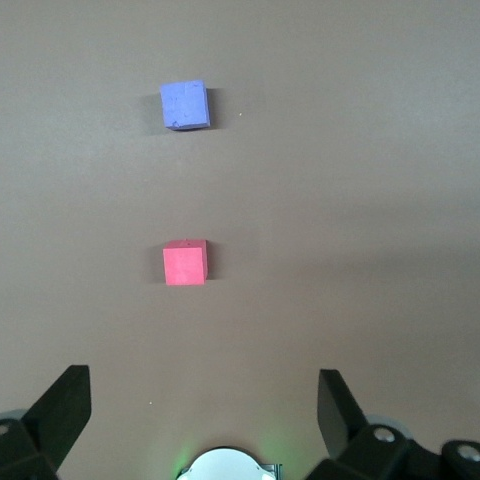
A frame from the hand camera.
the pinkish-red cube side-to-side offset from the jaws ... 58 mm to the left
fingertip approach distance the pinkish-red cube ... 434 mm
